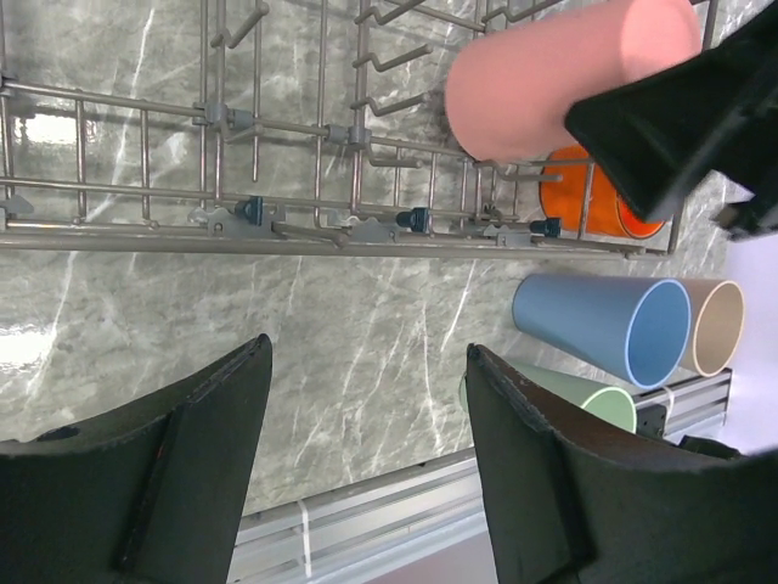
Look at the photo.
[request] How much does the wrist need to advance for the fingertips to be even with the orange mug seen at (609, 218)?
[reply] Still 22.0 centimetres.
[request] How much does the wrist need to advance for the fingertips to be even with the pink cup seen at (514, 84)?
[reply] Still 17.9 centimetres.
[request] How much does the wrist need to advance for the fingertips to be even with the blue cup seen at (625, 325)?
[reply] Still 12.4 centimetres.
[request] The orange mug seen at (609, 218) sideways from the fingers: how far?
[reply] My estimate is 18.7 centimetres right.
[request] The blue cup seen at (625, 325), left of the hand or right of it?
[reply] Easy: right.
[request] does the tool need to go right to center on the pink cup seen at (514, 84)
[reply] Yes
